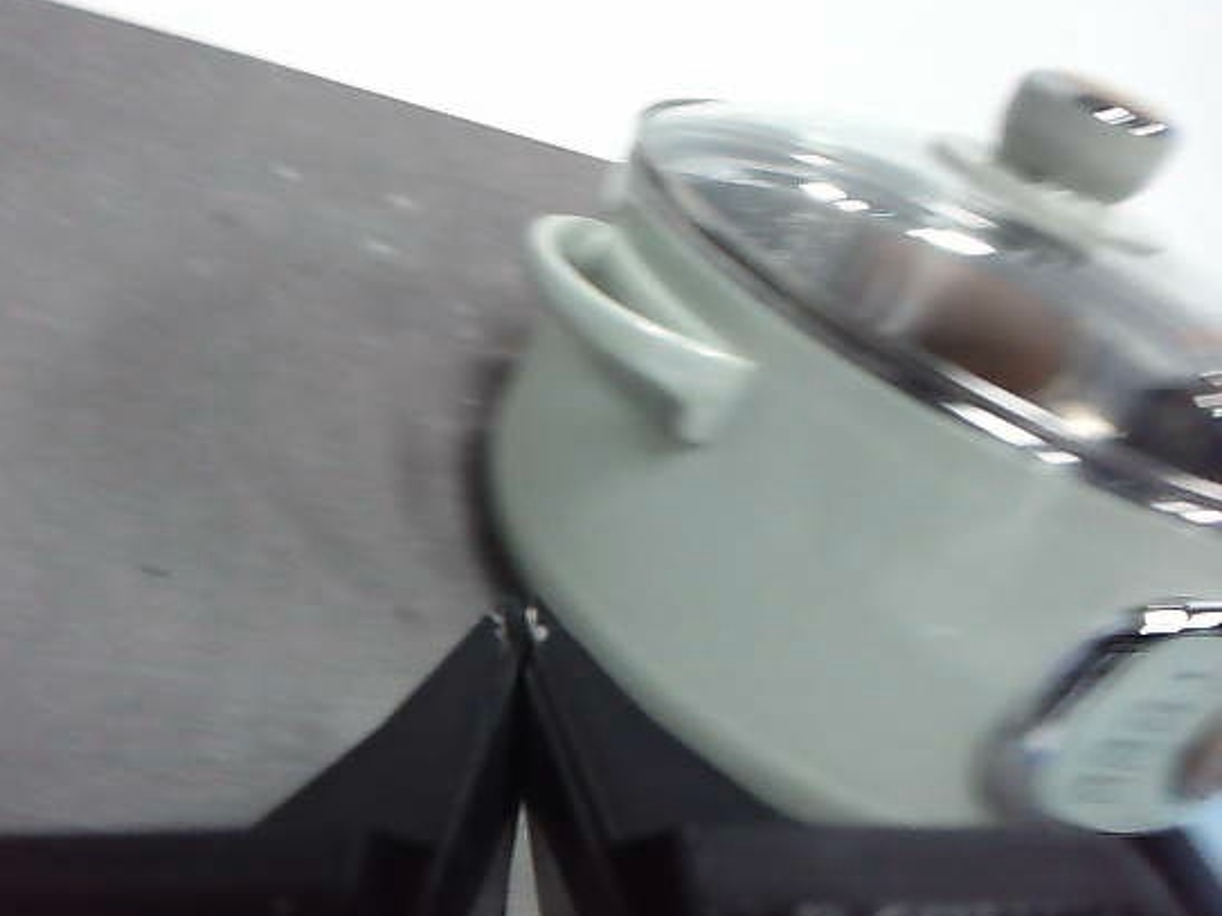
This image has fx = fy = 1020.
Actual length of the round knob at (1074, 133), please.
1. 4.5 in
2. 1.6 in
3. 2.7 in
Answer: 2
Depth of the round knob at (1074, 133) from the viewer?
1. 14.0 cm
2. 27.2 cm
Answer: 2
